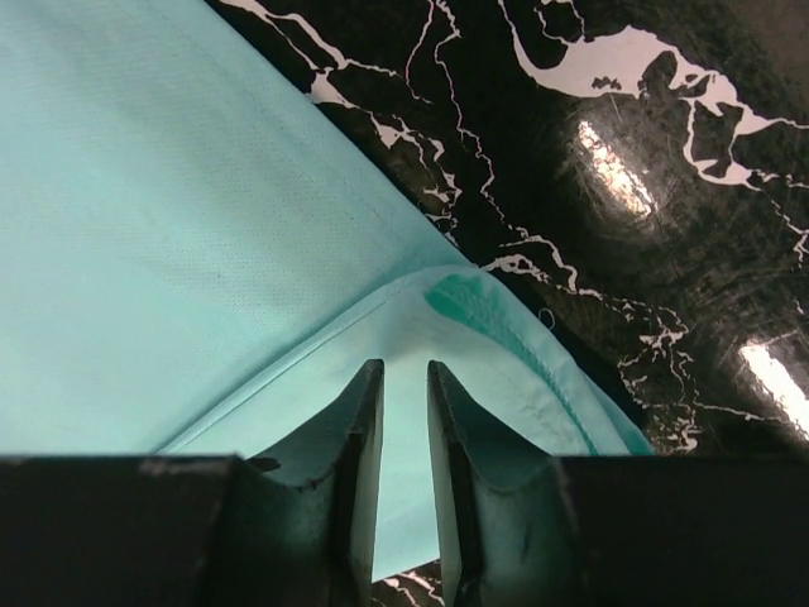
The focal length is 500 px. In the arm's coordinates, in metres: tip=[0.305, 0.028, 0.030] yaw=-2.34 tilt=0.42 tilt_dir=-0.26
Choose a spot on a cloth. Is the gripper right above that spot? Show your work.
Cloth: at (209, 259)
Spot straight below the gripper: (414, 344)
Gap right in the picture ≈ -0.070 m
Gap up in the picture ≈ 0.024 m
Picture right, in the arm's axes = (cos(yaw), sin(yaw)) = (cos(-2.34), sin(-2.34)) = (-0.696, -0.718)
Picture up, in the arm's axes = (-sin(yaw), cos(yaw)) = (0.718, -0.696)
Move = gap right × picture right + gap up × picture up = -0.070 × (-0.696, -0.718) + 0.024 × (0.718, -0.696) = (0.066, 0.034) m
New position = tip + move = (0.305, 0.028) + (0.066, 0.034) = (0.371, 0.062) m
Distance to move = √(0.066² + 0.034²) = 0.074 m
Lined up (within 0.02 m)? 0.074 ≥ 0.02, so no
